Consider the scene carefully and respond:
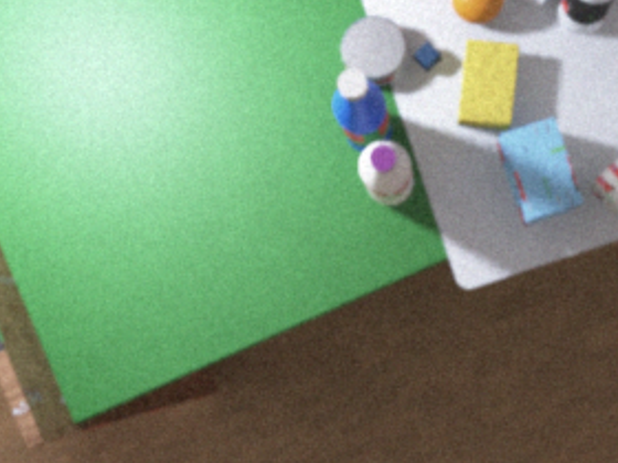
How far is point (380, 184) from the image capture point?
1.069 m

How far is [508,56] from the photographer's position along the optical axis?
1.158 m

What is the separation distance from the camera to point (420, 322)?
195.0 cm

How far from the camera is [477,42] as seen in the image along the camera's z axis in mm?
1165

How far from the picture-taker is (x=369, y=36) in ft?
3.895

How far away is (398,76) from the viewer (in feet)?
3.941

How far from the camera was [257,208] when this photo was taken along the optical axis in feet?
4.009
